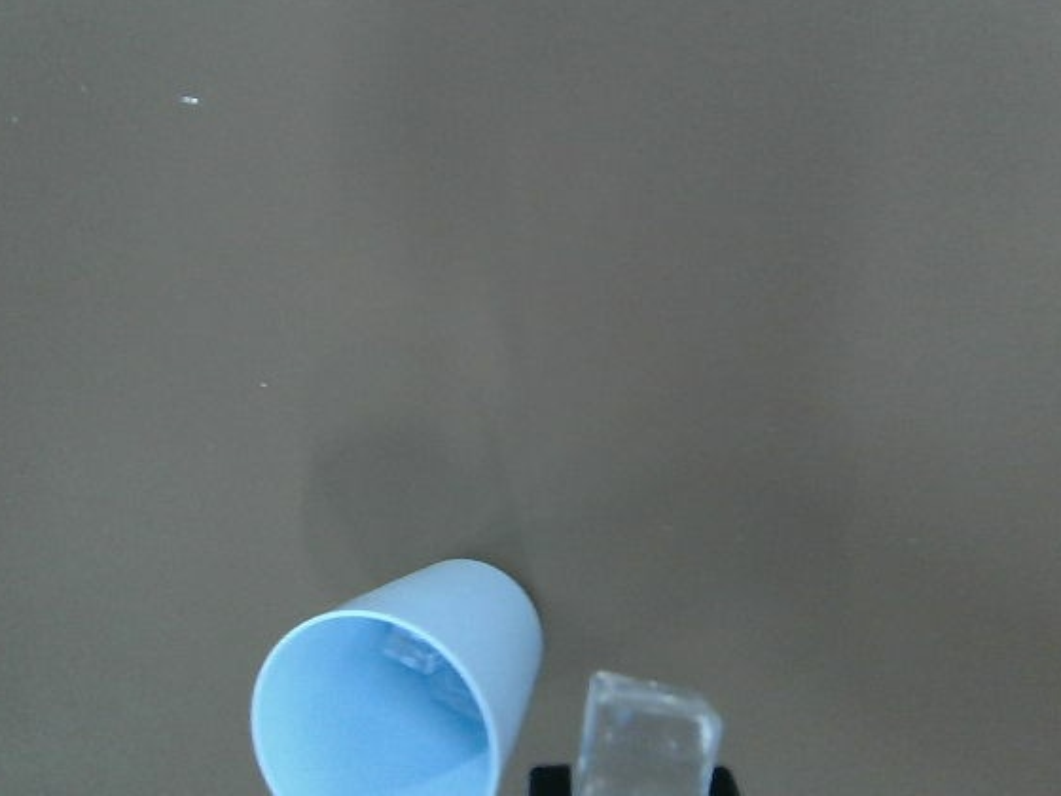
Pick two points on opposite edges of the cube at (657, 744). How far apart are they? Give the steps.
Actual size: about 2.5 cm
Edge pixels: (582, 733), (717, 754)
Size in the image = sqrt((717 - 582)^2 + (754 - 733)^2) = 137 px
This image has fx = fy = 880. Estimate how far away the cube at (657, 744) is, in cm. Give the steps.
Distance = focal length * actual size / size in the image = 880 * 2.5 / 137 = 16.1 cm
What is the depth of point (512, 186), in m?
0.32
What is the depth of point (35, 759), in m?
0.39
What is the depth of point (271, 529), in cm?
35.1
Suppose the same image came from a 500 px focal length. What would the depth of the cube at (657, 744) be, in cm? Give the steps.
Distance = focal length * actual size / size in the image = 500 * 2.5 / 137 = 9.1 cm
